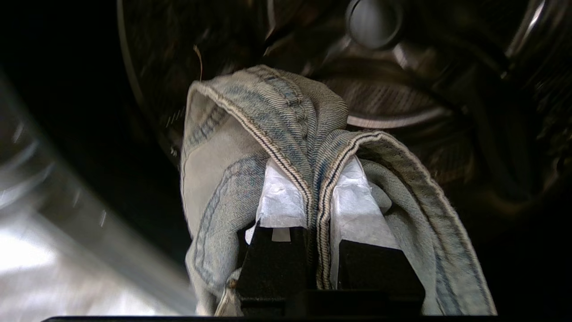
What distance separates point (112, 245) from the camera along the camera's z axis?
32.8 cm

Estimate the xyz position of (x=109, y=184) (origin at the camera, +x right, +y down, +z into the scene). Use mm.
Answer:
(-176, 24, 286)

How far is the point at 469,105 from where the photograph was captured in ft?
1.80

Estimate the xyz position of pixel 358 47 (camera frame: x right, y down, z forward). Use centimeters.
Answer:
(15.1, -23.2, 59.5)

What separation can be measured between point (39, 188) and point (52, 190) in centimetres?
1.2

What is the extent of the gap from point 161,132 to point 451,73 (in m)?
0.54

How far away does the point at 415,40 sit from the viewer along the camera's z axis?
0.56 m

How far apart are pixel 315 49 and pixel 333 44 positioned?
0.134 feet

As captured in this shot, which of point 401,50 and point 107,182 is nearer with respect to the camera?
point 107,182

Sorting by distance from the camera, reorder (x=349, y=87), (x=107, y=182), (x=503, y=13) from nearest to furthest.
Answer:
(x=107, y=182) → (x=503, y=13) → (x=349, y=87)

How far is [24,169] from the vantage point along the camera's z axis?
263 millimetres

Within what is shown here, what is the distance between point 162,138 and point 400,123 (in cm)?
48.7

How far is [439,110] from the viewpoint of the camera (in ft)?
1.92

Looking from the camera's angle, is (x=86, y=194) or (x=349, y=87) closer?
(x=86, y=194)

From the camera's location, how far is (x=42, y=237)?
31.0cm

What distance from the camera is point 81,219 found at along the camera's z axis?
312mm

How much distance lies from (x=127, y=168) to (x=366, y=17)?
0.51 meters

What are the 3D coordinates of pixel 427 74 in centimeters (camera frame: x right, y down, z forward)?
(28.6, -17.1, 57.5)

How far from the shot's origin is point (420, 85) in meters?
0.58

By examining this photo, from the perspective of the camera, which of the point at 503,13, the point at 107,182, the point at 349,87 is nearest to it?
the point at 107,182

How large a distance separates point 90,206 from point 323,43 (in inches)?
20.61

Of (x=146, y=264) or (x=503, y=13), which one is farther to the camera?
(x=503, y=13)

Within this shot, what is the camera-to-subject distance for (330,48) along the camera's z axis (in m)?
0.62
